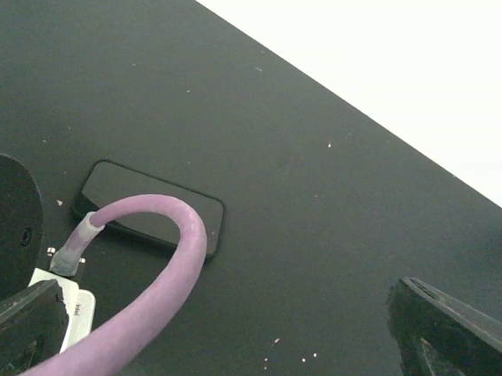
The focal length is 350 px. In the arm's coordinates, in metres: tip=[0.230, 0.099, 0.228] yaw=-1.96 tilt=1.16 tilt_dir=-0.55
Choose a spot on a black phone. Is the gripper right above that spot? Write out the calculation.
Black phone: pixel (110, 183)
Going straight down, the gripper lands: below the image
Offset right in the image: about -0.048 m
Offset up in the image: about 0.185 m
Image right, in the arm's axes = (cos(yaw), sin(yaw)) = (cos(-1.96), sin(-1.96)) = (-0.379, -0.925)
Image up, in the arm's axes = (-sin(yaw), cos(yaw)) = (0.925, -0.379)
Move = offset right * image right + offset up * image up = -0.048 * (-0.379, -0.925) + 0.185 * (0.925, -0.379) = (0.189, -0.026) m
New position = tip + move = (0.230, 0.099) + (0.189, -0.026) = (0.419, 0.073) m
Distance to move = sqrt(0.189^2 + (-0.026)^2) = 0.191 m
Lined up (within 0.02 m)? 0.191 >= 0.02, so no
